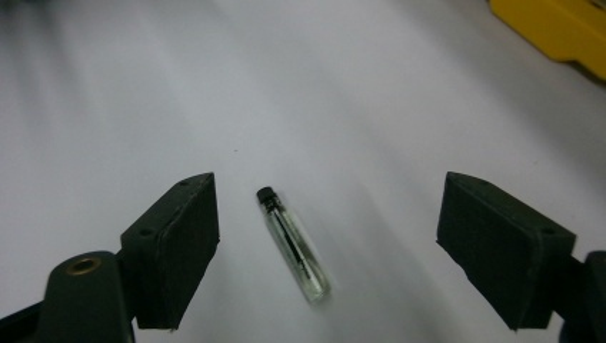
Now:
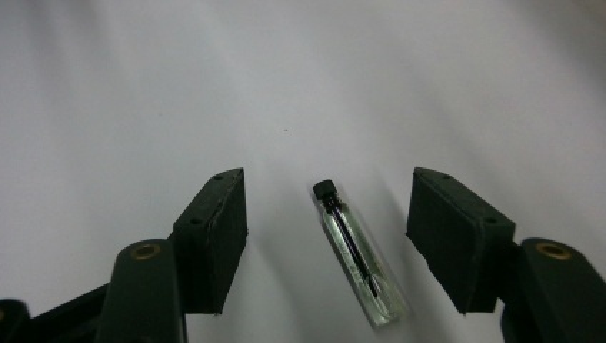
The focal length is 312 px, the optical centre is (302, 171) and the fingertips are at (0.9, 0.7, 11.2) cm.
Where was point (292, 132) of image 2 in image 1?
[241, 151]
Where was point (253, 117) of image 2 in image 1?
[207, 140]
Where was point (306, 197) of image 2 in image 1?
[253, 202]
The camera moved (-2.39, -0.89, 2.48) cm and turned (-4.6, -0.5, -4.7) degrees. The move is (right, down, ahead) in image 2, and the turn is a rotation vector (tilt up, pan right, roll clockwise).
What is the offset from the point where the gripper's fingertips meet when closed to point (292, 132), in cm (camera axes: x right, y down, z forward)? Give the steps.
In image 1: (241, 151)
Lens distortion: small
Corrected for the turn = (241, 151) rotated by (4.6, 0.5, 4.7) degrees = (246, 121)
Shift in x = 246 - 292 = -46 px
Pixels from centre = 246 - 302 = -56 px
Depth = (focal length · move right - pixels from centre · move ahead) / shift = (312 · (-2.39) - (-56) · 2.48) / (-46) = (-745.68 - (-138.88)) / (-46) = -606.8 / (-46) = 13.2 cm
Right of the camera = (x - centre x) · depth / focal length = (292 - 302) · 13.2 / 312 = -0.4 cm
Down from the camera = (y - centre y) · depth / focal length = (132 - 171) · 13.2 / 312 = -1.6 cm
Offset = (right, down, depth) - fingertips = (-0.4, -1.6, 13.2) - (0.9, 0.7, 11.2) = (-1.3, -2.3, 2.0) cm
Would the fingertips close on that exact spot? no
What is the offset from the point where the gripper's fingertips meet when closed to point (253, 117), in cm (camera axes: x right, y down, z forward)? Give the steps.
In image 1: (207, 140)
Lens distortion: small
Corrected for the turn = (207, 140) rotated by (4.6, 0.5, 4.7) degrees = (213, 107)
Shift in x = 213 - 253 = -40 px
Pixels from centre = 213 - 302 = -89 px
Depth = (focal length · move right - pixels from centre · move ahead) / shift = (312 · (-2.39) - (-89) · 2.48) / (-40) = (-745.68 - (-220.72)) / (-40) = -524.96 / (-40) = 13.1 cm
Right of the camera = (x - centre x) · depth / focal length = (253 - 302) · 13.1 / 312 = -2.1 cm
Down from the camera = (y - centre y) · depth / focal length = (117 - 171) · 13.1 / 312 = -2.3 cm
Offset = (right, down, depth) - fingertips = (-2.1, -2.3, 13.1) - (0.9, 0.7, 11.2) = (-3.0, -3.0, 1.9) cm
Would the fingertips close on that exact spot? no
